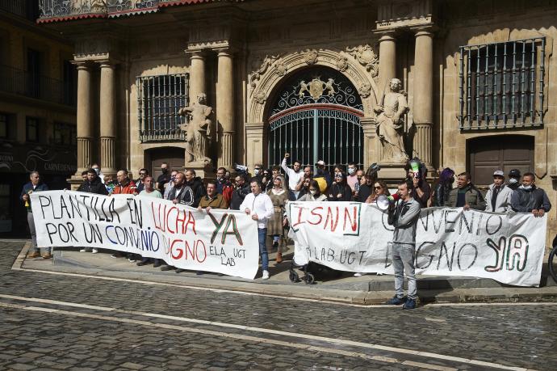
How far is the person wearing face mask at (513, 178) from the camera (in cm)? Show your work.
Endpoints: (514, 168), (513, 190)
Physical size: about 37.4 cm
Apparent size = sqrt((514 - 513)^2 + (190 - 168)^2) = 22 px
Focal length: about 690 px
Distance from the camera = focal length * physical size / apparent size = 690 * 37.4 / 22 = 1173.0 cm
